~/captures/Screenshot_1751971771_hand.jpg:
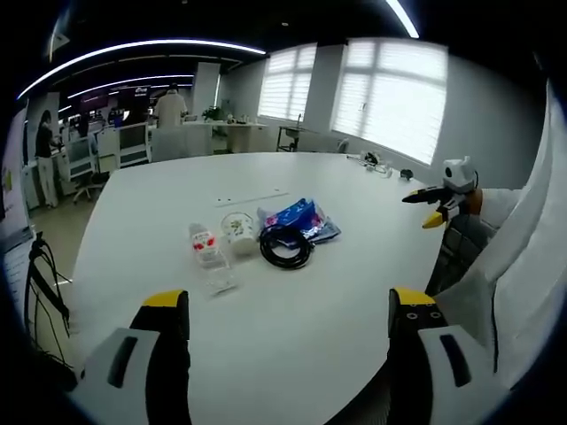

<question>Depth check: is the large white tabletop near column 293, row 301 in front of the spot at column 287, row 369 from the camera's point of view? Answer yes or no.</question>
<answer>no</answer>
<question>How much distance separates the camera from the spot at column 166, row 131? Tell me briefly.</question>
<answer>Roughly 0.94 m.</answer>
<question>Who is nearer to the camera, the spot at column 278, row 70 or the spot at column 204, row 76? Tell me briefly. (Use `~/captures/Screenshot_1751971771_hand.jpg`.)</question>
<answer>The spot at column 278, row 70 is closest.</answer>
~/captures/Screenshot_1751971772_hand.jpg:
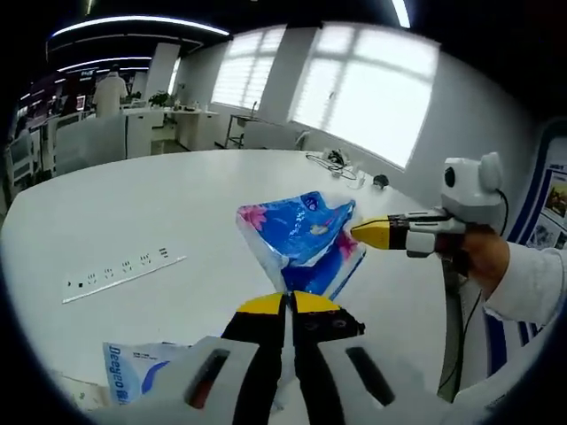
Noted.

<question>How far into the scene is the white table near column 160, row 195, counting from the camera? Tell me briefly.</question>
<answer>I'd say 0.43 m.</answer>
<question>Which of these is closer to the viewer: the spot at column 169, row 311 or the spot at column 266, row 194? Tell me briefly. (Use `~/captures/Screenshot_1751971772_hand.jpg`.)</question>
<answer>That's the spot at column 169, row 311.</answer>
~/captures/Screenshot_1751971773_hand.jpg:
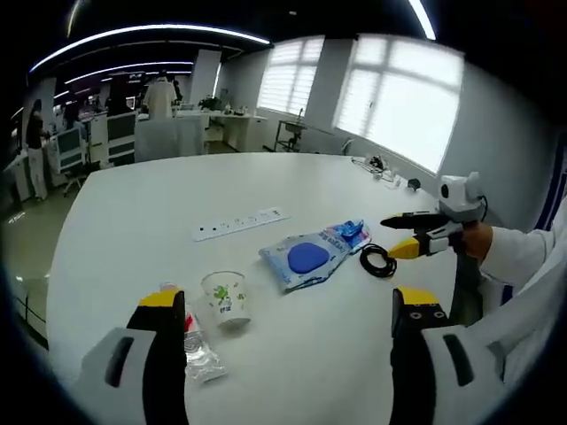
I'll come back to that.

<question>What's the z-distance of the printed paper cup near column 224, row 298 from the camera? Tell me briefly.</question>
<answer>Maybe 0.24 m.</answer>
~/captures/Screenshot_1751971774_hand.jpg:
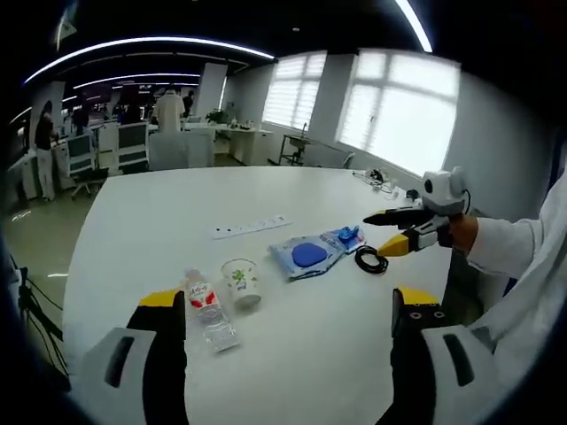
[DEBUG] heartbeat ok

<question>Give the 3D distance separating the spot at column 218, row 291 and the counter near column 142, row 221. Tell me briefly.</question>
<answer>Best guess: 0.35 m.</answer>
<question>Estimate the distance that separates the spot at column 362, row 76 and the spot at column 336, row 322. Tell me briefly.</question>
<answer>Best guess: 3.20 m.</answer>
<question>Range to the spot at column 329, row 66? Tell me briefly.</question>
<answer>2.60 m, roughly.</answer>
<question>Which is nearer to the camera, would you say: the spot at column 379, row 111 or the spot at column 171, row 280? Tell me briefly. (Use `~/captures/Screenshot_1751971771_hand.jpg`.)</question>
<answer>Closer: the spot at column 171, row 280</answer>
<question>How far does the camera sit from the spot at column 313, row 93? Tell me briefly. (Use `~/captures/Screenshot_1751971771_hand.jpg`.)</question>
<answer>Its depth is about 2.92 m.</answer>
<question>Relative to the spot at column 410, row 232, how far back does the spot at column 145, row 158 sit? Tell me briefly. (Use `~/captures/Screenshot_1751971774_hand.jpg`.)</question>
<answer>1.49 m, approximately.</answer>
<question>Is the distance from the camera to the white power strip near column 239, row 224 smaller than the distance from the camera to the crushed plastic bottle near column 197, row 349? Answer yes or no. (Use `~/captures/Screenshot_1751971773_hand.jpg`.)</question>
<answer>no</answer>
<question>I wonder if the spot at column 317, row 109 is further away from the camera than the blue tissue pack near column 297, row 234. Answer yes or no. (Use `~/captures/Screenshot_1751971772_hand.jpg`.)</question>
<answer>yes</answer>
